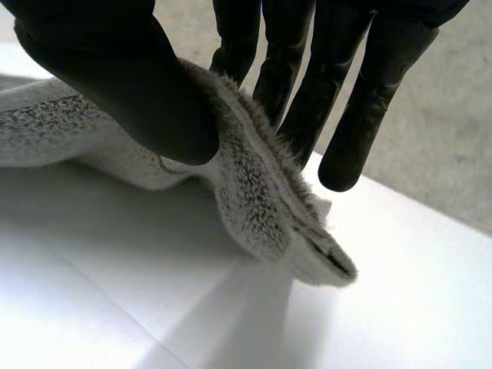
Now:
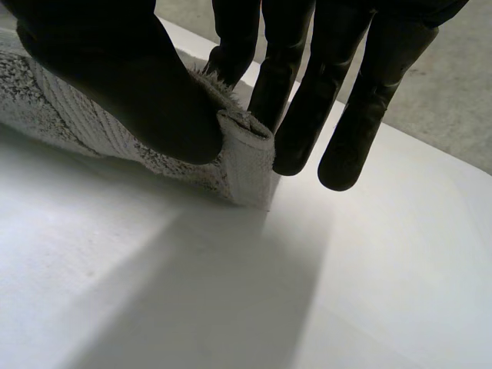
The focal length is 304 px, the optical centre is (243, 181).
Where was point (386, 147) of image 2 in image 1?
[435, 247]
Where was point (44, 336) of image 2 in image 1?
out of view
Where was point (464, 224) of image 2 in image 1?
out of view
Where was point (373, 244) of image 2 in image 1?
out of view
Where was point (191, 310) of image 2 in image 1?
out of view
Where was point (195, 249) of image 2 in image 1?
out of view
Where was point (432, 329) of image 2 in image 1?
out of view
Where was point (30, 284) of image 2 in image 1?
out of view
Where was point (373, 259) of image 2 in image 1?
out of view
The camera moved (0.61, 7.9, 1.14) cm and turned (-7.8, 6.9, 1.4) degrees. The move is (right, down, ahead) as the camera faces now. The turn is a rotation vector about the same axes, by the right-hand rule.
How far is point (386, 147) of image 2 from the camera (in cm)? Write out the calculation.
Match in image 1: (435, 247)
Lens distortion: small
With the camera's turn undone = (435, 247) rotated by (7.8, -6.9, -1.4) degrees = (385, 198)
Shift in y = 198 - 147 = 51 px
Pixels from centre = 198 - 181 = 17 px
Depth = (focal length · move down - pixels from centre · move ahead) / shift = (304 · 7.9 - 17 · 1.14) / 51 = (2401.6 - 19.38) / 51 = 2382.22 / 51 = 46.7 cm
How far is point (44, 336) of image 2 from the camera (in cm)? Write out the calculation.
Match in image 1: out of view, so can't triangulate
Depth by eye ≈ 11.2 cm
